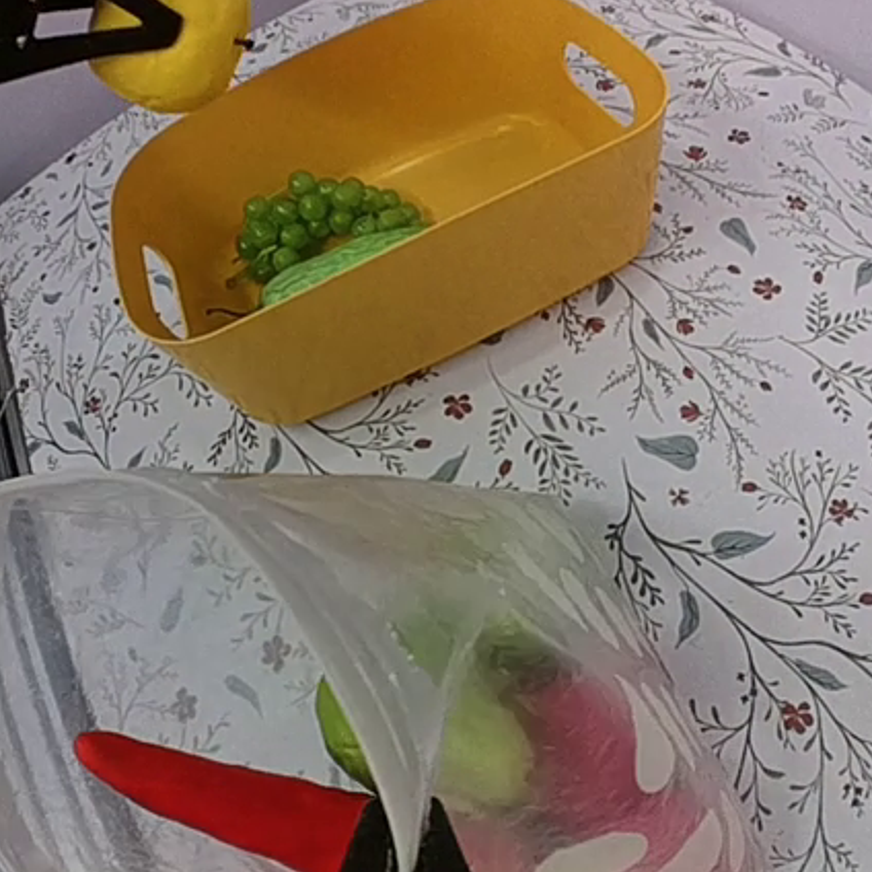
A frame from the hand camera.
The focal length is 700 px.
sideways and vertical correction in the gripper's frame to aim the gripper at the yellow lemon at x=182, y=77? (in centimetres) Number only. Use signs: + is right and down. (-8.8, -12.5)
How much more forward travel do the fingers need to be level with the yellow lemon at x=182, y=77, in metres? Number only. 0.234
